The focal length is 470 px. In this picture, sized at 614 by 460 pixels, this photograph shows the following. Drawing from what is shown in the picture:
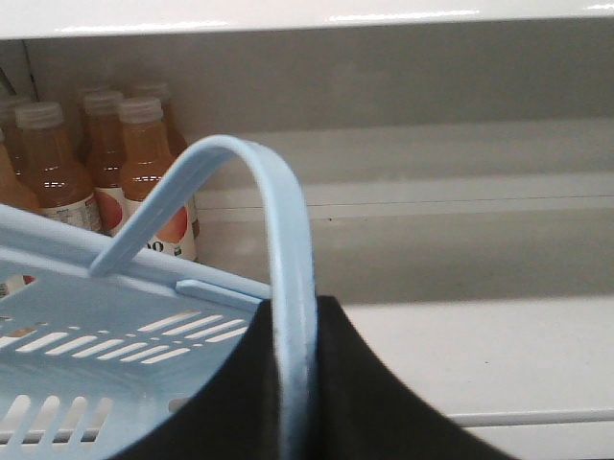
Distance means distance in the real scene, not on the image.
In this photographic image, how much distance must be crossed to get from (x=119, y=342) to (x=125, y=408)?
3.07 inches

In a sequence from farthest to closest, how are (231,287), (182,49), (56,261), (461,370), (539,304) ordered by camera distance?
(182,49) → (539,304) → (461,370) → (231,287) → (56,261)

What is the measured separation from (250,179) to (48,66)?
0.939 ft

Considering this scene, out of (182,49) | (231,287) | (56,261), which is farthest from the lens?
(182,49)

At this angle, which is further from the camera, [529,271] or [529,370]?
[529,271]

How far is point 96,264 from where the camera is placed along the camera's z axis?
0.14m

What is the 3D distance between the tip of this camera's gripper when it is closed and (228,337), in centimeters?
11.5

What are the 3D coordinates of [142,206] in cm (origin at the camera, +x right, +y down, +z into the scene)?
(-4.3, -0.1, 13.1)

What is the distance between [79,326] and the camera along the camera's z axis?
0.20 metres

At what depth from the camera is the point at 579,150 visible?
2.066 feet

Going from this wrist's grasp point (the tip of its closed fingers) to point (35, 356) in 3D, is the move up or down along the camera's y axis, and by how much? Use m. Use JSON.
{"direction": "down", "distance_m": 0.046}

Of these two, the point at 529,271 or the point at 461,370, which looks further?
the point at 529,271

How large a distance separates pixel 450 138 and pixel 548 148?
0.427 ft

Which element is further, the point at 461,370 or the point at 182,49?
the point at 182,49

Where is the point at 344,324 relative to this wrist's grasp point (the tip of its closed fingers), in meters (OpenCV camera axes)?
(0.011, -0.003, -0.011)

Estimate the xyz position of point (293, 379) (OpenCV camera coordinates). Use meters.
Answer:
(-0.001, 0.030, 0.083)

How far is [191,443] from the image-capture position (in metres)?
0.07

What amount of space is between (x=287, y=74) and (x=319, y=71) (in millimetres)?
41

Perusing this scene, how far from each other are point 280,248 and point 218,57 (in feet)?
1.76

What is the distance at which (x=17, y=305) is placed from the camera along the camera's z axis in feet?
0.60

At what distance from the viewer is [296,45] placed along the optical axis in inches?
22.84

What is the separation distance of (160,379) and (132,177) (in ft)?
0.81

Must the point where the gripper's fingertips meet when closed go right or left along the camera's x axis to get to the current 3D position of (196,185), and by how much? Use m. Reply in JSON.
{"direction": "left", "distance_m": 0.027}

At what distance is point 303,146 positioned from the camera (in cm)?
63.0

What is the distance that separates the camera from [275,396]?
0.09 m

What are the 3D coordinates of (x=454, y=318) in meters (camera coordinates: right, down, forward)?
(0.153, 0.106, 0.462)

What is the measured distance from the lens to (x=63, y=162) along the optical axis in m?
0.46
